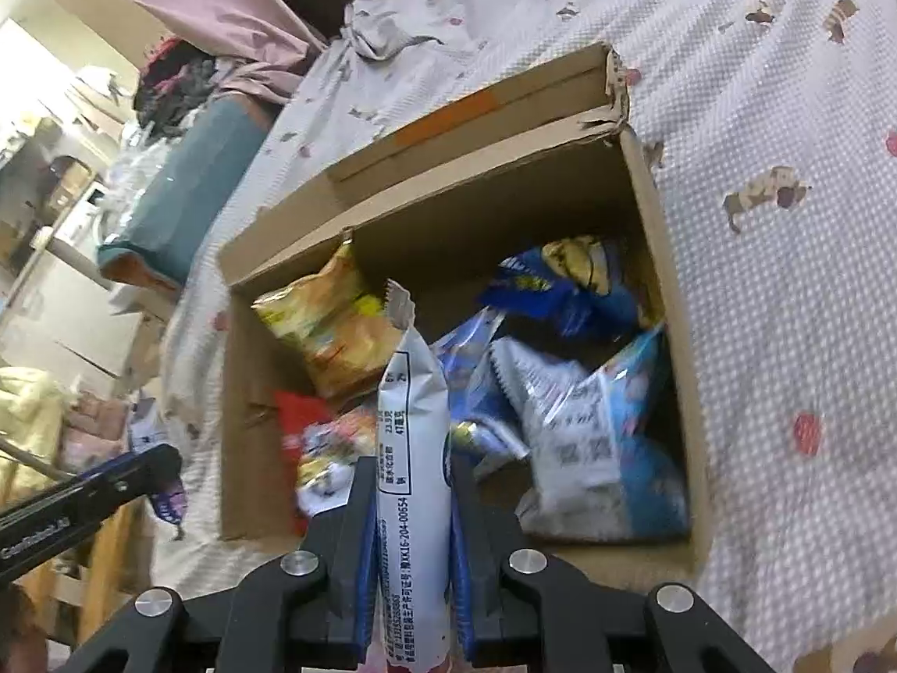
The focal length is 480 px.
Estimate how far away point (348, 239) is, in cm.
25.7
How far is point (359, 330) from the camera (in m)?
0.272
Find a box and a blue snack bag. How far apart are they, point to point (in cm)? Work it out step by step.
Box: at (539, 155), depth ~ 19.9 cm
Blue snack bag: at (569, 283), depth ~ 23.3 cm
Difference in the image plane ~ 5.8 cm
Depth difference = 23.3 - 19.9 = 3.4 cm
Total distance = sqrt(difference in the image plane**2 + depth difference**2) = sqrt(5.8**2 + 3.4**2) = 6.7 cm
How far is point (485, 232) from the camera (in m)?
0.262
